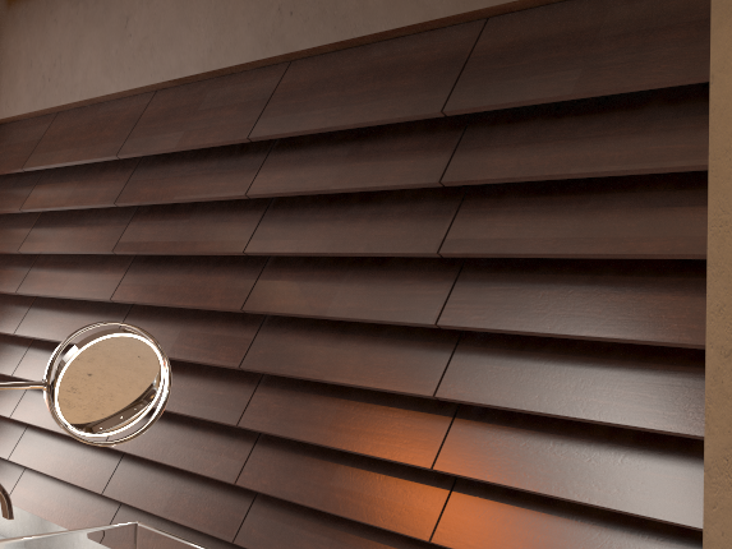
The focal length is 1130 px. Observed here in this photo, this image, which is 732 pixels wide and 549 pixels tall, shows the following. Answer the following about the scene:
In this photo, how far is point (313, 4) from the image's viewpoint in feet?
12.0

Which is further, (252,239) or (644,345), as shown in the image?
(252,239)

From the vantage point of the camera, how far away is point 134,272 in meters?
4.55

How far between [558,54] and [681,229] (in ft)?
1.99

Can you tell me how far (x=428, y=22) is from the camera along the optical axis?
3.20 m

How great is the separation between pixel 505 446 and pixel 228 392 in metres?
1.36

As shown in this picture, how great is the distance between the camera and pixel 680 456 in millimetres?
2458

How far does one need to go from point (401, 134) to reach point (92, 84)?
2.15 metres

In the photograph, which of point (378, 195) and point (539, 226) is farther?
point (378, 195)

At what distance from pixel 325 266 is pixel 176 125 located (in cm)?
107

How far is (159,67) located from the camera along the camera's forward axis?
176 inches

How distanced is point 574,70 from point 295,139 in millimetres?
1302

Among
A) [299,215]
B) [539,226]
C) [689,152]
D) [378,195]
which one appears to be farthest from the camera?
[299,215]

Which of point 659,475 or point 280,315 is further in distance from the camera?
point 280,315

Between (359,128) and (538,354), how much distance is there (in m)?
1.04

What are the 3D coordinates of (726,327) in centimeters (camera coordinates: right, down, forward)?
(68, 10, 209)

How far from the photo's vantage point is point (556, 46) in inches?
110

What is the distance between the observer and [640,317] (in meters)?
2.50

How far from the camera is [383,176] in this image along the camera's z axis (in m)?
3.23

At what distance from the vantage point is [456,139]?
306 centimetres

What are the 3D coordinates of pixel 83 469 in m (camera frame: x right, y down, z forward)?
(-1.14, 0.79, 4.79)

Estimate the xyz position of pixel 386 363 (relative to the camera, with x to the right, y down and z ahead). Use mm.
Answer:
(60, 251, 3236)

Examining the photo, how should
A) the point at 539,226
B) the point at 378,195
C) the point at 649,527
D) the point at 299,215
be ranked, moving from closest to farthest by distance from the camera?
the point at 649,527 → the point at 539,226 → the point at 378,195 → the point at 299,215
